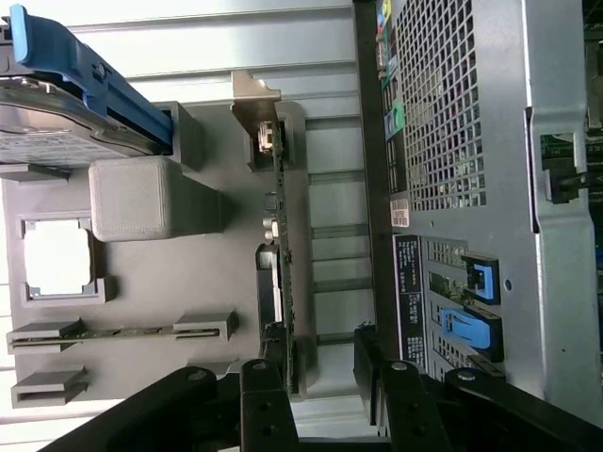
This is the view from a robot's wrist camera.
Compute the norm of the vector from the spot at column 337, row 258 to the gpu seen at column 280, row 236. approx. 9.2 cm
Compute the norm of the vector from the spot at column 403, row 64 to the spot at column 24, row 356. approx. 32.5 cm
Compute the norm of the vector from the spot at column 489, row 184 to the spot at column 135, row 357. approx. 25.6 cm
